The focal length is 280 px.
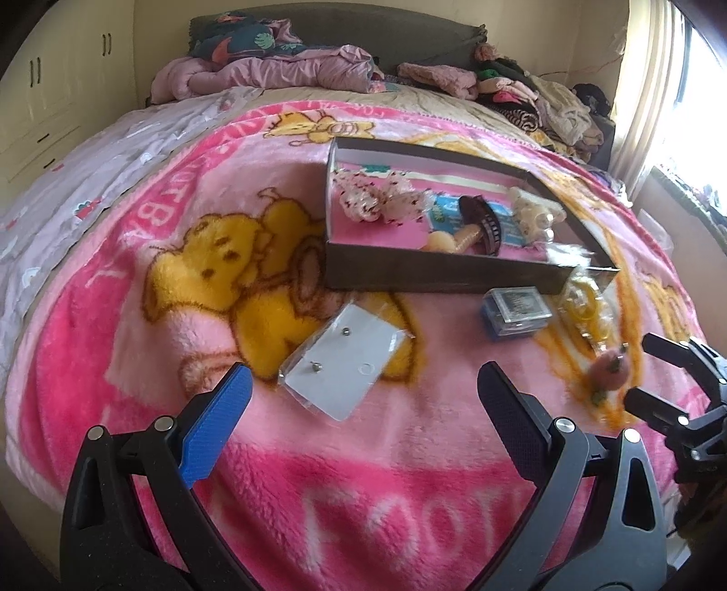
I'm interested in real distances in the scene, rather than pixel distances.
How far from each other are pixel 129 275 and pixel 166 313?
0.088m

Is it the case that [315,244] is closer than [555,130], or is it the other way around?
[315,244]

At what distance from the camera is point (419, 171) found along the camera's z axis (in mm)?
343

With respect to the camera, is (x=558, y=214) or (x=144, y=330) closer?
(x=144, y=330)

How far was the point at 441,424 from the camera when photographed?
14.1cm

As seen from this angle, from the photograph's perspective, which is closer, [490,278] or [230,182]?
[490,278]

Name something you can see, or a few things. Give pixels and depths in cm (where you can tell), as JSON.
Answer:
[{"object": "dark shallow box", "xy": [436, 275], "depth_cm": 18.4}, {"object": "small clear blue case", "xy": [516, 312]}, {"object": "window", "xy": [695, 91]}, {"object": "white earring card", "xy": [346, 366], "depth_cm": 14.4}, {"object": "fuzzy pink clip", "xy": [611, 371]}]

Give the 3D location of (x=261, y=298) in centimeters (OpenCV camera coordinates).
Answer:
(-6.5, 0.5, 17.2)

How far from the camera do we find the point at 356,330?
0.158m

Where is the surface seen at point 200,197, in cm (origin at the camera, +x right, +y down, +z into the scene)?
(-17.9, -10.2, 25.8)

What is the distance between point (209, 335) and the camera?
13.9 cm

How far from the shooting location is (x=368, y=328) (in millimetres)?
159

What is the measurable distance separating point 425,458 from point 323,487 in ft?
0.184

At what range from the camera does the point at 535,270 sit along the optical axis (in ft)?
0.610

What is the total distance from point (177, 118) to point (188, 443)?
88.5cm

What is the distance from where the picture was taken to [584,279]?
18.2cm

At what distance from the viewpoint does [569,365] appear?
17.1 cm

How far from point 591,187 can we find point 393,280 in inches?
27.65
